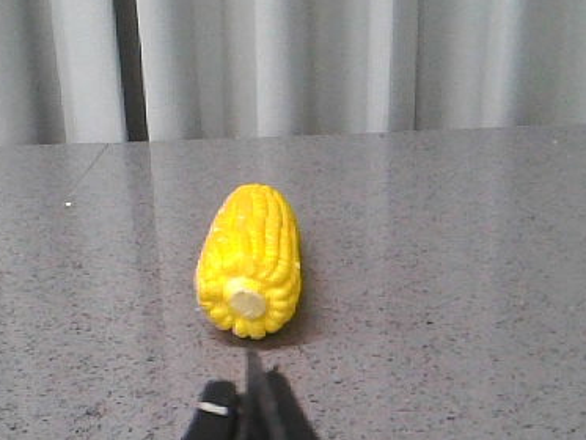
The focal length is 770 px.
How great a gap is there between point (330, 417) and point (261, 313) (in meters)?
0.062

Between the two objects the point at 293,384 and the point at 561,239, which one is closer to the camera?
the point at 293,384

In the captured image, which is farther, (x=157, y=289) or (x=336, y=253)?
(x=336, y=253)

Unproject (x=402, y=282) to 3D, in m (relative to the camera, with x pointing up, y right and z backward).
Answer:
(-0.034, 0.060, -0.432)

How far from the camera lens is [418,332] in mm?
376

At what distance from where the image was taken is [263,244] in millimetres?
369

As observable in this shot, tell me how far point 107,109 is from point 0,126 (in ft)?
0.371

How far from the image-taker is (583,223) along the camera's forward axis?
1.689 ft

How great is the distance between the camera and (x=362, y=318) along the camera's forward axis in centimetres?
39.1

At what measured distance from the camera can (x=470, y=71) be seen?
2.540 feet

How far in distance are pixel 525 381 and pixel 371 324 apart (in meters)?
0.079

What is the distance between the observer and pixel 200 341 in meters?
0.370

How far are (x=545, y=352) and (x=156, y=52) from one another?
1.684 feet

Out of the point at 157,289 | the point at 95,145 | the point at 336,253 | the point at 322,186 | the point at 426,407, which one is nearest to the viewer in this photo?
the point at 426,407

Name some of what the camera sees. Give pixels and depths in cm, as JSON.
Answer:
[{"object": "corn", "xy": [252, 261], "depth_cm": 35.4}]

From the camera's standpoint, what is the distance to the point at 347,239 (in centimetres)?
49.7

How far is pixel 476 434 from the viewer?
0.299 m

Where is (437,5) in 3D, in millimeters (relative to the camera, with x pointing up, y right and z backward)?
(205, 137, -756)
